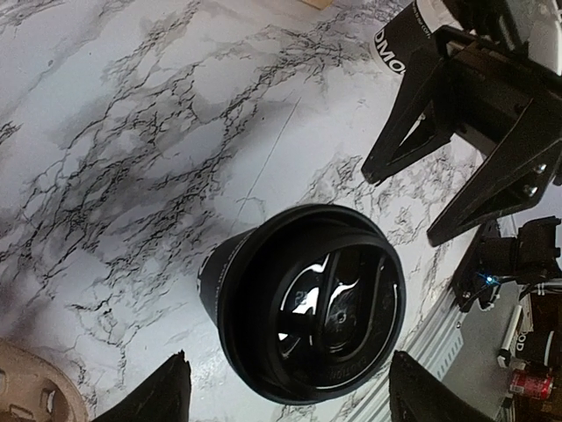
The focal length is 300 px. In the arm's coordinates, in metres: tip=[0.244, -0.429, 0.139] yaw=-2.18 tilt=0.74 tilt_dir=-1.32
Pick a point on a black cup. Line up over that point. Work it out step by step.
Black cup: at (303, 292)
Going straight down, the gripper lands at: (288, 370)
Offset right in the image ~ 0.006 m
Offset up in the image ~ 0.028 m
Image right, in the arm's axes = (cos(yaw), sin(yaw)) = (cos(-2.18), sin(-2.18)) = (-0.572, -0.820)
Image up, in the arm's axes = (-sin(yaw), cos(yaw)) = (0.820, -0.572)
Move = offset right * image right + offset up * image up = 0.006 * (-0.572, -0.820) + 0.028 * (0.820, -0.572) = (0.020, -0.021) m
Goal = tip + move = (0.244, -0.429) + (0.020, -0.021) = (0.264, -0.450) m
Distance to move = sqrt(0.020**2 + (-0.021)**2) = 0.029 m
Lined up already (within 0.02 m)? 0.029 >= 0.02, so no
